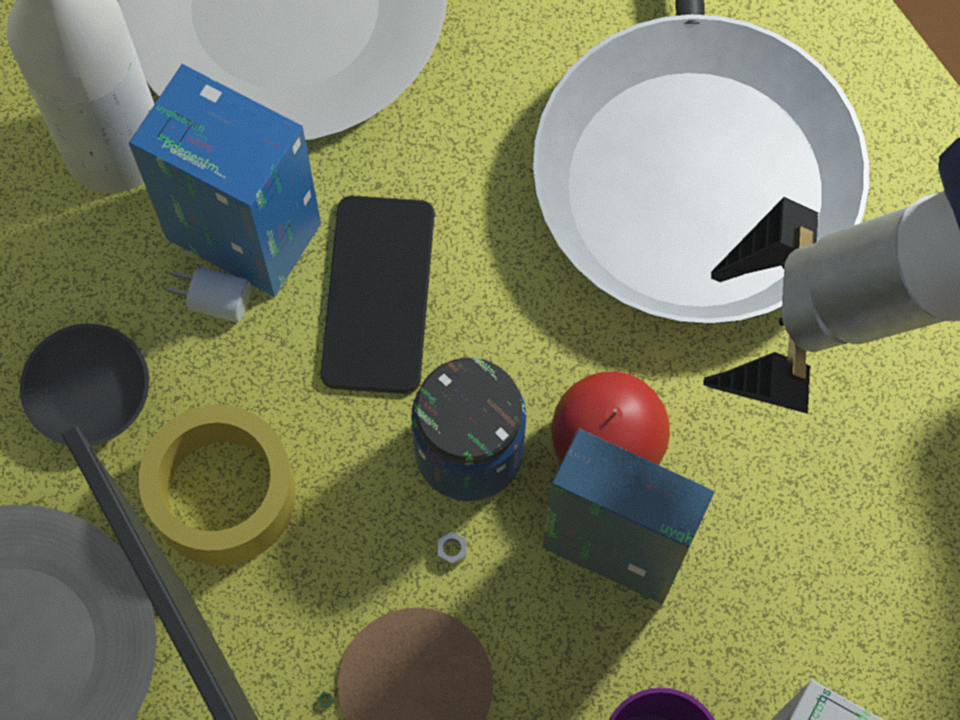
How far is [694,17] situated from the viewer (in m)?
1.446

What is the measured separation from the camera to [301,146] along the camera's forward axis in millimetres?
1302

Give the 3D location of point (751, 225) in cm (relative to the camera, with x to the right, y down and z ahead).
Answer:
(19.8, -9.8, 143.8)

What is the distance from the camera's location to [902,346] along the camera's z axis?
55.66 inches

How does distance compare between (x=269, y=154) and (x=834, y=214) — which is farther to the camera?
(x=834, y=214)

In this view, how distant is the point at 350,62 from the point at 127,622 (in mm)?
449

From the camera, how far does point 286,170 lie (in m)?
1.297

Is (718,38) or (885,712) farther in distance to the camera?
(718,38)

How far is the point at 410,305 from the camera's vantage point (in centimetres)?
141.3

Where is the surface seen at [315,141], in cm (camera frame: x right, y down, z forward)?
(-12.2, -16.2, 146.3)

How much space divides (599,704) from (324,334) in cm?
32.5

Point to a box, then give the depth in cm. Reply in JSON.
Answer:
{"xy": [623, 515], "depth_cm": 119.5}

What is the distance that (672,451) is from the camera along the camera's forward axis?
1.388 metres

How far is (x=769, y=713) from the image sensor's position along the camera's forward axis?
52.39 inches

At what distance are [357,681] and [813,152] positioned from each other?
511mm

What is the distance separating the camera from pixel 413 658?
133.7 cm

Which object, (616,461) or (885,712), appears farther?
(885,712)

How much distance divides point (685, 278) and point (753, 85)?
0.163m
